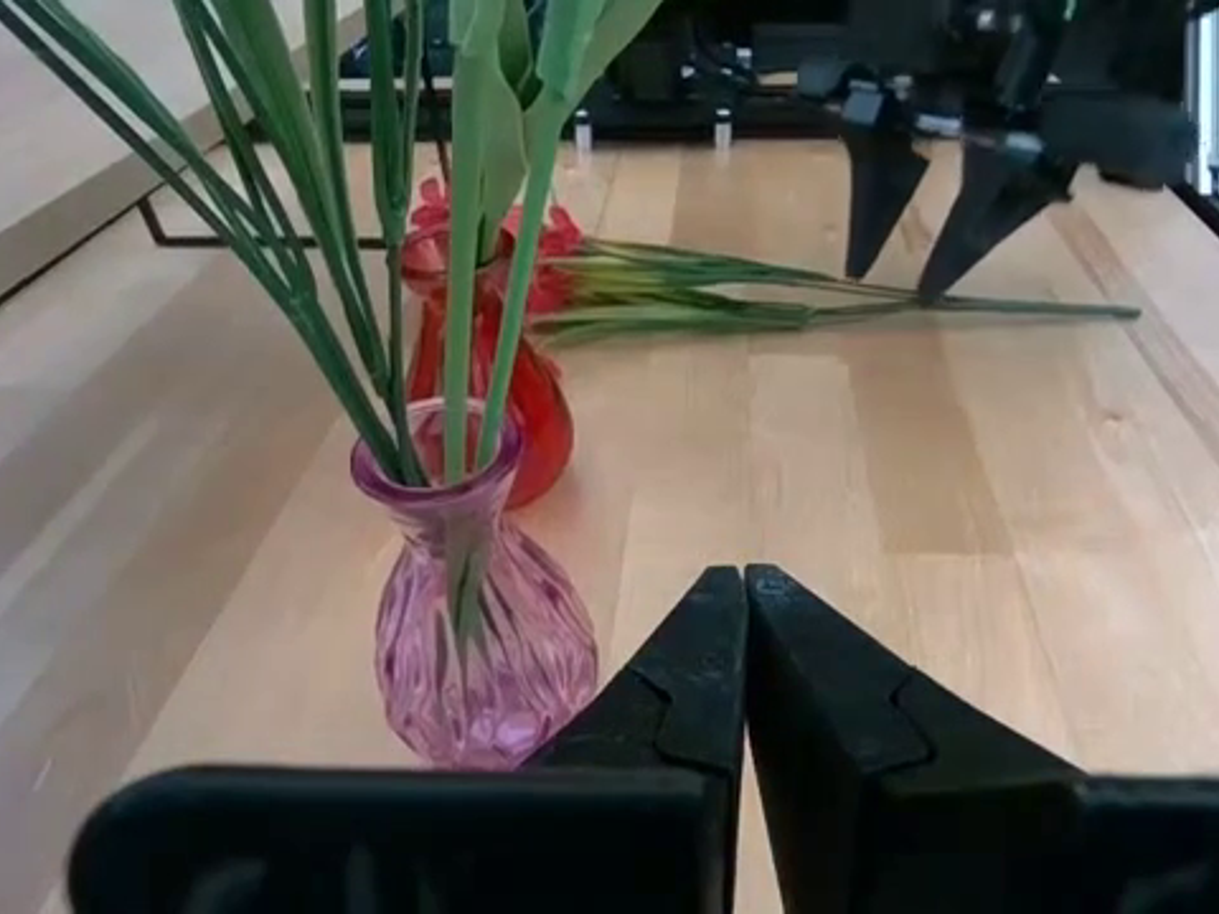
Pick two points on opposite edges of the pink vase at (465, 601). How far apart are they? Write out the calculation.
Physical span: about 5.1 cm
Opposite edges: (378, 613), (572, 587)
Span in the image = sqrt((572 - 378)^2 + (613 - 587)^2) = 196 px
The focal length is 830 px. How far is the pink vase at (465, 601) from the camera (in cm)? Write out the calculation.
Depth = focal length * physical span / span in the image = 830 * 5.1 / 196 = 21.6 cm
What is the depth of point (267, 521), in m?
0.330
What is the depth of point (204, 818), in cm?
3.6
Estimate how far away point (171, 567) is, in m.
0.313
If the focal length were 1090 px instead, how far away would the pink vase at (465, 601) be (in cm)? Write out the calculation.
Depth = focal length * physical span / span in the image = 1090 * 5.1 / 196 = 28.4 cm
